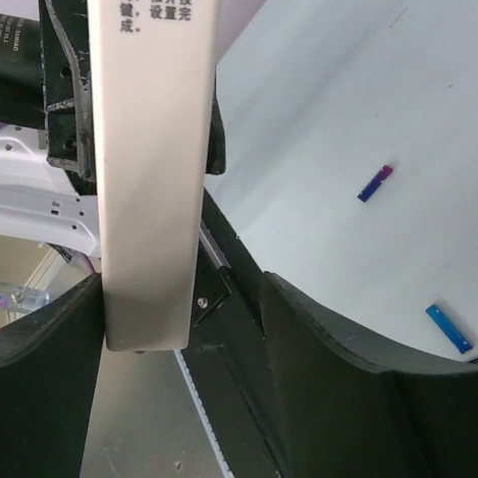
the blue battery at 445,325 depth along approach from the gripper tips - 7 cm
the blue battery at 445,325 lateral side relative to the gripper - Right
